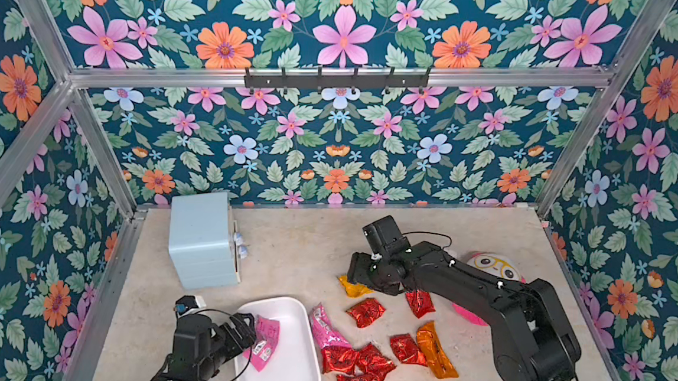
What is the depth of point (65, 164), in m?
0.979
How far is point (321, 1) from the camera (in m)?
0.839
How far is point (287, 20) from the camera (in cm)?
86.9
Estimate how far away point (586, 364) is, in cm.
94.0
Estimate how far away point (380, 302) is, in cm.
101.3
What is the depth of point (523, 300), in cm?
58.3
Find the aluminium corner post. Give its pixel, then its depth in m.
(641, 48), 0.884 m
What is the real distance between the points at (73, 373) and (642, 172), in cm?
130.1
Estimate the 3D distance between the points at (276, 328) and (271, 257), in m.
0.219
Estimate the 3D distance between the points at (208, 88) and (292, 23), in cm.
24.4
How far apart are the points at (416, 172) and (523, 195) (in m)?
0.338
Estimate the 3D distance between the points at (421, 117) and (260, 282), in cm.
56.4
